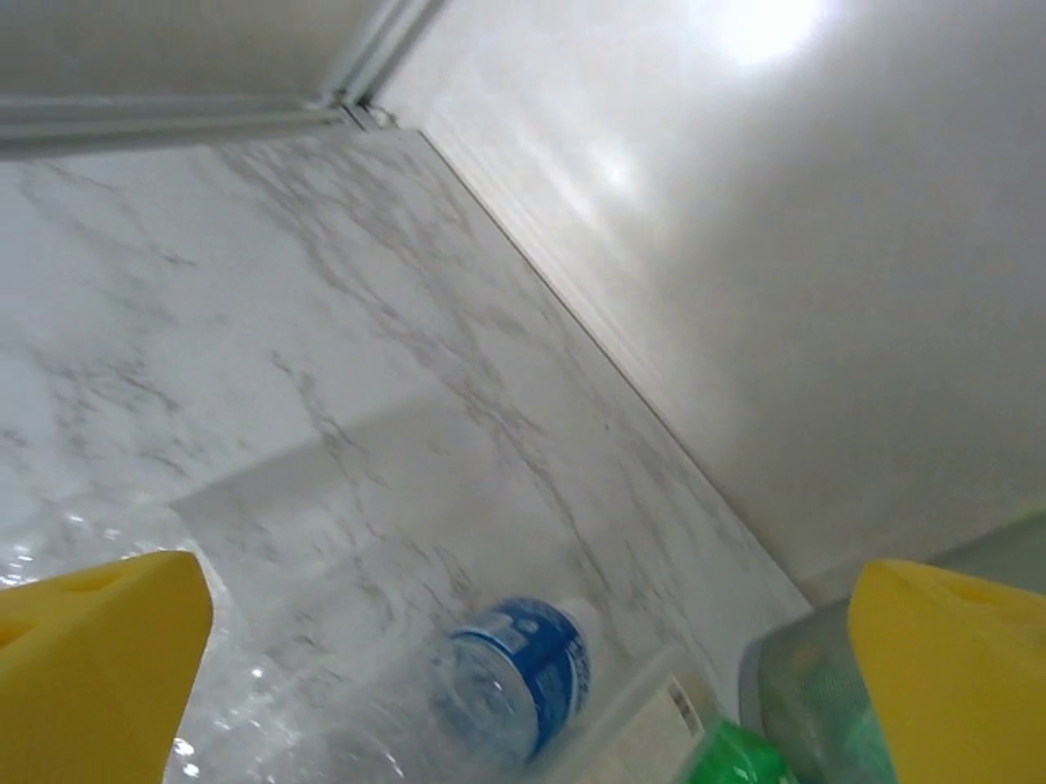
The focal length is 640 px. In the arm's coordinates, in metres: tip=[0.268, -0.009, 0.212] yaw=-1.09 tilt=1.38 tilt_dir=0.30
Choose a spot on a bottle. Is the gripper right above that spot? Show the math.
Bottle: pixel (466, 714)
Spot straight below the gripper: below the image
Offset right in the image ≈ 0.125 m
Offset up in the image ≈ 0.053 m
Image right, in the arm's axes = (cos(yaw), sin(yaw)) = (cos(-1.09), sin(-1.09)) = (0.462, -0.887)
Image up, in the arm's axes = (-sin(yaw), cos(yaw)) = (0.887, 0.462)
Move = offset right × image right + offset up × image up = 0.125 × (0.462, -0.887) + 0.053 × (0.887, 0.462) = (0.105, -0.086) m
New position = tip + move = (0.268, -0.009) + (0.105, -0.086) = (0.373, -0.095) m
Distance to move = √(0.105² + (-0.086)²) = 0.136 m
Lined up (within 0.02 m)? 0.136 ≥ 0.02, so no
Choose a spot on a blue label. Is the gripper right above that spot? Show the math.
Blue label: pixel (543, 644)
Spot straight below the gripper: below the image
Offset right in the image ≈ 0.136 m
Offset up in the image ≈ 0.077 m
Image right, in the arm's axes = (cos(yaw), sin(yaw)) = (cos(-1.09), sin(-1.09)) = (0.462, -0.887)
Image up, in the arm's axes = (-sin(yaw), cos(yaw)) = (0.887, 0.462)
Move = offset right × image right + offset up × image up = 0.136 × (0.462, -0.887) + 0.077 × (0.887, 0.462) = (0.131, -0.085) m
New position = tip + move = (0.268, -0.009) + (0.131, -0.085) = (0.399, -0.094) m
Distance to move = √(0.131² + (-0.085)²) = 0.156 m
Lined up (within 0.02 m)? 0.156 ≥ 0.02, so no
